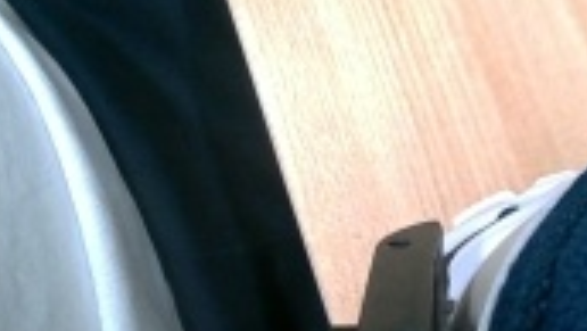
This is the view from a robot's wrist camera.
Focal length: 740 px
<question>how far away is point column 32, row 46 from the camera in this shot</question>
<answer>25.9 cm</answer>
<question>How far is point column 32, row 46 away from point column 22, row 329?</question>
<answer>9.4 cm</answer>
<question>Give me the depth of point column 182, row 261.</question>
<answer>24.4 cm</answer>
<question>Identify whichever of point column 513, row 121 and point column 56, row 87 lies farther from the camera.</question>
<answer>point column 56, row 87</answer>
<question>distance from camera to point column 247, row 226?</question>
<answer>24.5 cm</answer>
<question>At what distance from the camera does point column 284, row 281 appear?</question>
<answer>23.8 cm</answer>
